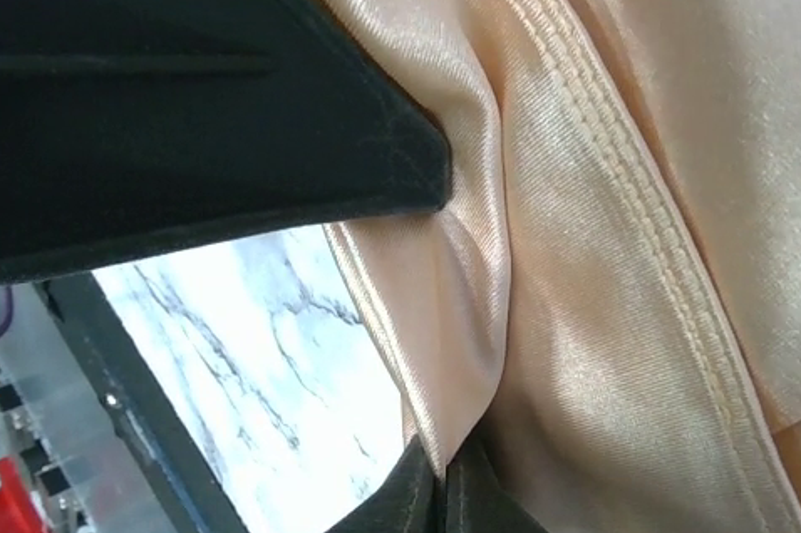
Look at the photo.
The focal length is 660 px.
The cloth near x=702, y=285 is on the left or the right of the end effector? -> right
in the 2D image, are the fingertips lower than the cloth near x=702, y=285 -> yes
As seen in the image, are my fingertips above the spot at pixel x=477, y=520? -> yes
